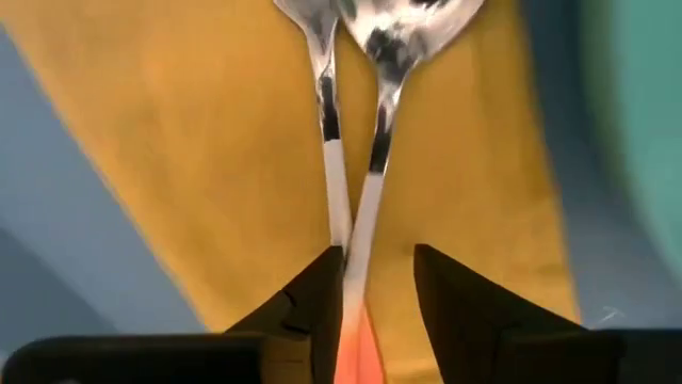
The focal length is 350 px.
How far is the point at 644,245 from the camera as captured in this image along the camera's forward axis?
0.11 m

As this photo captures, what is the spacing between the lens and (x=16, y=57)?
0.282 ft

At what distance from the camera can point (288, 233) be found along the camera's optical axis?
0.10 metres

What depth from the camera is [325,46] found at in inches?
3.34

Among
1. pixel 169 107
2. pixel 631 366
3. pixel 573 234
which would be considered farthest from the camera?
pixel 573 234

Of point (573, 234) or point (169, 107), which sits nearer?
point (169, 107)

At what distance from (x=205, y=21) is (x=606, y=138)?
0.11 meters

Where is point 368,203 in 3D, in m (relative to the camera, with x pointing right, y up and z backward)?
(0.007, -0.002, -0.099)

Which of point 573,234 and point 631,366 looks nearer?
point 631,366

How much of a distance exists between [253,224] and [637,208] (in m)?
0.12

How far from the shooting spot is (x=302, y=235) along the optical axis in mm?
102

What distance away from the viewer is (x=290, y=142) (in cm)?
9.3

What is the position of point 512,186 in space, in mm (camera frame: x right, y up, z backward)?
(50, 3, -103)

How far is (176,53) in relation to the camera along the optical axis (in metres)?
0.08

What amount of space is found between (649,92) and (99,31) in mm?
146

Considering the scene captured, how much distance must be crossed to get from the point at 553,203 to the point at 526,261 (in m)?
0.02

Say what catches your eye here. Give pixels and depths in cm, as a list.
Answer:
- spoon [375,175]: 9.7 cm
- fork [324,127]: 9.1 cm

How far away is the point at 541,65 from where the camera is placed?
9.2cm
